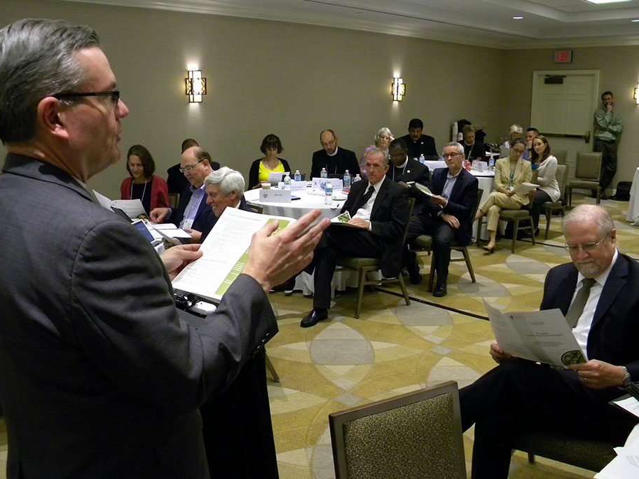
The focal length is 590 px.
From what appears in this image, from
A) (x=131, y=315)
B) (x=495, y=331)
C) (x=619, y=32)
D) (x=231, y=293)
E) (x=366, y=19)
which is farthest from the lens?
(x=619, y=32)

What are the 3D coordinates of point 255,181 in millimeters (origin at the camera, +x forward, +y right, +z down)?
(7540, -823, -741)

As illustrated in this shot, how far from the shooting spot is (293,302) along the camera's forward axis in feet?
17.7

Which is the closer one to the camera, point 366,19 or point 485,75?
point 366,19

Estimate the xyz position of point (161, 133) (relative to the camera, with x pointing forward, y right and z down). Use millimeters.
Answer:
(7653, -2064, -1386)

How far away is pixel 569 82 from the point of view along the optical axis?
12.6 m

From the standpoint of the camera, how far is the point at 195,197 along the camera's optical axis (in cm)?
491

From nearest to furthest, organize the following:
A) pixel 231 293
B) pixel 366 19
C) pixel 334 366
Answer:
1. pixel 231 293
2. pixel 334 366
3. pixel 366 19

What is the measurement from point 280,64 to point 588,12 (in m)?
5.67

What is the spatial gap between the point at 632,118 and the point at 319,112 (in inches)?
258

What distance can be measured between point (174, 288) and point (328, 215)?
12.6 ft

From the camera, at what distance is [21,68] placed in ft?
2.93

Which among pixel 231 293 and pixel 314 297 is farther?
pixel 314 297

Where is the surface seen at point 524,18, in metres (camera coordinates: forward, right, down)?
(10.37, 3.58, -3.86)

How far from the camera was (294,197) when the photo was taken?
5871 millimetres

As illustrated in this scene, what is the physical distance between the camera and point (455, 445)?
1775 mm

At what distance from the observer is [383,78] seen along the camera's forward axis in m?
10.5

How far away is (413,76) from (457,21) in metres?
1.35

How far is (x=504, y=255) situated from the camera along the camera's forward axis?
7.13 meters

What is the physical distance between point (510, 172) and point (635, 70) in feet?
19.7

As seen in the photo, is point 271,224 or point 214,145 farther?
point 214,145

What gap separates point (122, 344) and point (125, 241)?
0.16 metres

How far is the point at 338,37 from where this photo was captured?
9.55 metres
